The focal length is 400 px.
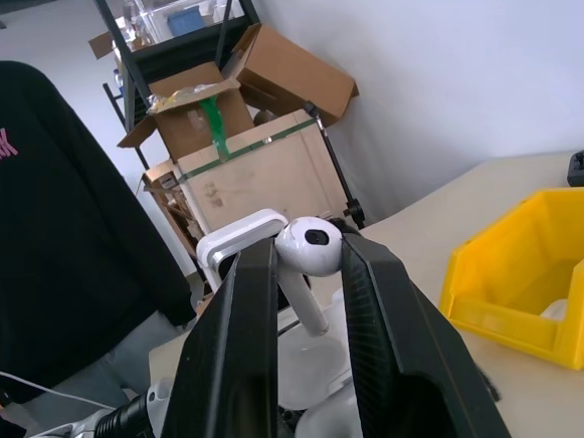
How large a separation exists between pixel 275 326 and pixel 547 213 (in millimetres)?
431

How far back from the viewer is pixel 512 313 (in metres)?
0.307

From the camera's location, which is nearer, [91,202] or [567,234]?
[567,234]

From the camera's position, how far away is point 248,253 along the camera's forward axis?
8.6 centimetres

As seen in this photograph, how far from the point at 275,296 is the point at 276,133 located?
1.024 m

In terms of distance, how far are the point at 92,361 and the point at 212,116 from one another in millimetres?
648

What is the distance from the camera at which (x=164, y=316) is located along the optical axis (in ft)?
2.787

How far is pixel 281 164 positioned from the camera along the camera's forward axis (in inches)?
42.45

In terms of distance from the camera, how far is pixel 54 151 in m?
0.799

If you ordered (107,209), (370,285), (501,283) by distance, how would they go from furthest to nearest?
1. (107,209)
2. (501,283)
3. (370,285)

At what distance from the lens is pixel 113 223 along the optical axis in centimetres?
81.0

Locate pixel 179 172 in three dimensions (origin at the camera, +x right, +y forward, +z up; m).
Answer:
(-0.274, 0.967, 0.114)

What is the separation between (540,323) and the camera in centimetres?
29.0

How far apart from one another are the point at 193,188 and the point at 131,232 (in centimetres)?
21.3

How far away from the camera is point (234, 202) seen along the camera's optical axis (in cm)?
102.0

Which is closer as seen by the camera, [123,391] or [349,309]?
[349,309]

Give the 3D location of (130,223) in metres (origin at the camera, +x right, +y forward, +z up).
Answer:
(-0.333, 0.814, -0.010)

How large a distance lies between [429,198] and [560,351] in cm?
53.5

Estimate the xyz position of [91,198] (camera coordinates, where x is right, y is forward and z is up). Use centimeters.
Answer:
(-41.3, 81.4, 4.3)

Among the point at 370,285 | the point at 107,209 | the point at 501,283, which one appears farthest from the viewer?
the point at 107,209

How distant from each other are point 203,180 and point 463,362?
963 millimetres

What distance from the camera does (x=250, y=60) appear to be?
3.720 ft
